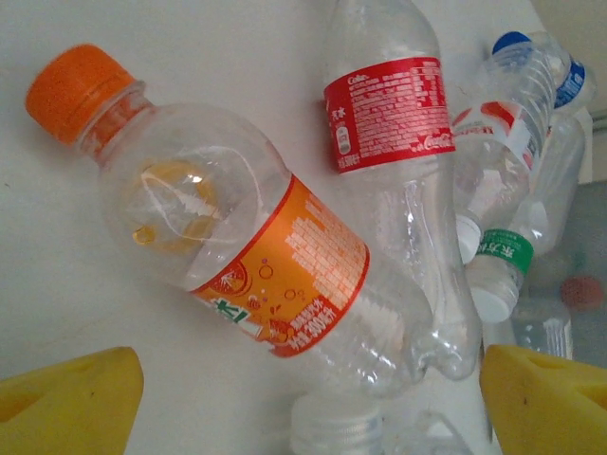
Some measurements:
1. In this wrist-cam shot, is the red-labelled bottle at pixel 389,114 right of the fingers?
Yes.
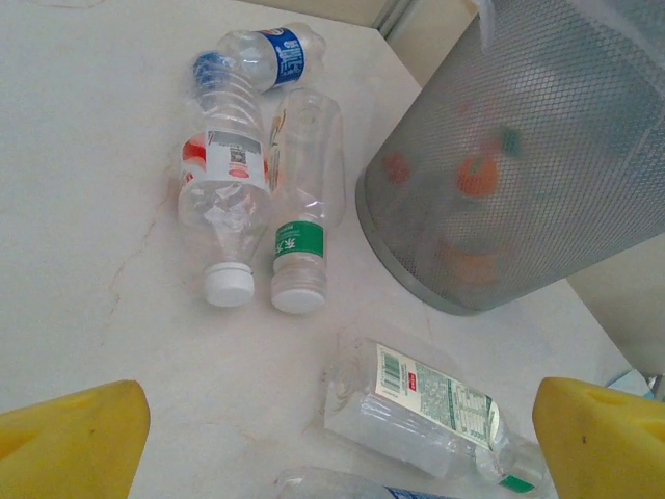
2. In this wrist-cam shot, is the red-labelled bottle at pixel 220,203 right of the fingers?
No.
